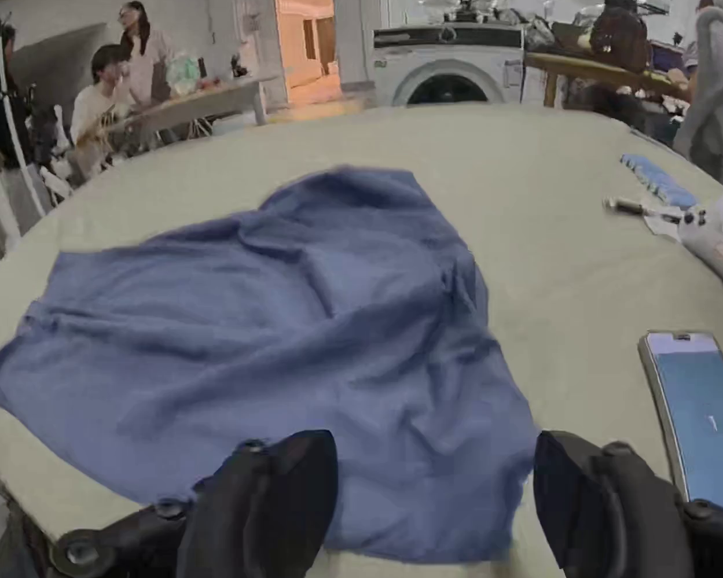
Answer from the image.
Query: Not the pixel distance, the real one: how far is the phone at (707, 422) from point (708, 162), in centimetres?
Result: The 3D distance between the phone at (707, 422) and point (708, 162) comes to 107.3 centimetres.
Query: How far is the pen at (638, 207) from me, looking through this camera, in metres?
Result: Seen from the camera, the pen at (638, 207) lies at a depth of 0.286 metres.
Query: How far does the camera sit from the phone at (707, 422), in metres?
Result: The camera sees the phone at (707, 422) at a depth of 0.107 metres.
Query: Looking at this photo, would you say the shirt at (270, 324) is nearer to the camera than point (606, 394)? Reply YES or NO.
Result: NO
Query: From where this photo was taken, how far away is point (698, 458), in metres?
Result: Measured from the camera, point (698, 458) is 0.097 metres away.
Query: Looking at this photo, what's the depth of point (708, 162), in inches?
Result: Point (708, 162) appears at a camera distance of 22.0 inches.
